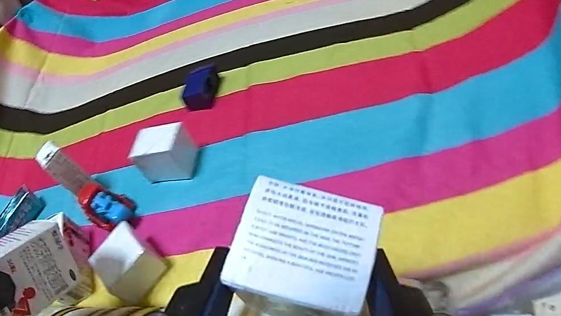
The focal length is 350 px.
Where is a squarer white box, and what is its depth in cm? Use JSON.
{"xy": [304, 253], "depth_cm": 9.5}
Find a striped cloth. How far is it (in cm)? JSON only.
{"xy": [408, 83], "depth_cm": 30.4}
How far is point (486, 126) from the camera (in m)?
0.25
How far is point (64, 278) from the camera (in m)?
0.15
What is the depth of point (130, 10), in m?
0.57
